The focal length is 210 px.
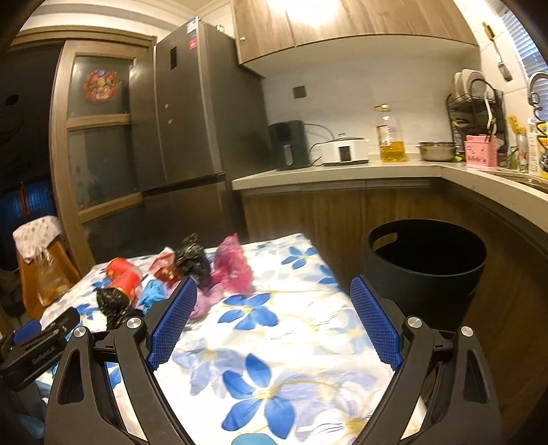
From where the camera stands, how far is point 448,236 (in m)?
0.32

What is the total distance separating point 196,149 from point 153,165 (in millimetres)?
390

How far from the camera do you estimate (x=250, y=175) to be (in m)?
1.21

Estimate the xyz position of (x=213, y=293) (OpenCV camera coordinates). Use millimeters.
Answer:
(-102, 118, 336)

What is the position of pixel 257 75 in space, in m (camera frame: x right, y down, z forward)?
(-0.114, -1.083, 1.263)

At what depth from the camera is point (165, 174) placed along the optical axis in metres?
1.08

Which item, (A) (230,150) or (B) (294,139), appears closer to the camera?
(A) (230,150)

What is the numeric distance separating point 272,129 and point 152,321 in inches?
51.87

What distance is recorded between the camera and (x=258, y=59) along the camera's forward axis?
1.00 meters

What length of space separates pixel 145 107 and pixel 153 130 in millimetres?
209

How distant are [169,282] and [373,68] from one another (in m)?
1.60

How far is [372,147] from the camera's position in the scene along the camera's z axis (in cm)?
122.2

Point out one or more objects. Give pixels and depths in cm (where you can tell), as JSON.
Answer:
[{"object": "air fryer", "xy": [289, 144], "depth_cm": 119.6}, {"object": "cloth", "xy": [274, 342], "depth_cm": 24.4}, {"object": "black bin", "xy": [425, 270]}, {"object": "kitchen counter", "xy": [342, 174], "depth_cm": 83.8}]

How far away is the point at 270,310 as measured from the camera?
1.022 feet

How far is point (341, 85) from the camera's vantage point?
45.71 inches

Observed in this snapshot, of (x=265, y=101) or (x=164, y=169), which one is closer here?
(x=164, y=169)

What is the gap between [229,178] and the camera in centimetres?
104.5

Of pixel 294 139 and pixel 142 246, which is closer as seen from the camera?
pixel 294 139
